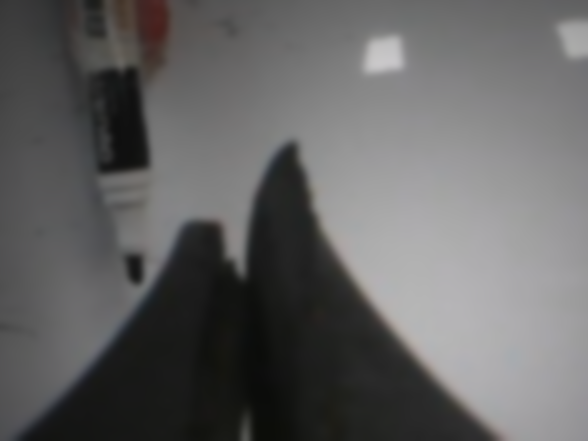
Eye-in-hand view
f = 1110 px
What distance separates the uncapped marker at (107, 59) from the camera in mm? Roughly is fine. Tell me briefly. Roughly 298mm from the viewpoint.
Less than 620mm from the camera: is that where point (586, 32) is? Yes
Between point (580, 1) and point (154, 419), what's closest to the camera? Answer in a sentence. Point (154, 419) is nearer the lens.
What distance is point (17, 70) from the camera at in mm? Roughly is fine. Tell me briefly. 325mm from the camera.
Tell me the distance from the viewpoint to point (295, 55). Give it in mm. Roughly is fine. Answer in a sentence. It's 324mm away.
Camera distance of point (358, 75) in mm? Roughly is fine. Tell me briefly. 324mm.
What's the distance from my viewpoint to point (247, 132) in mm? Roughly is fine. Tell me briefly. Roughly 325mm from the viewpoint.
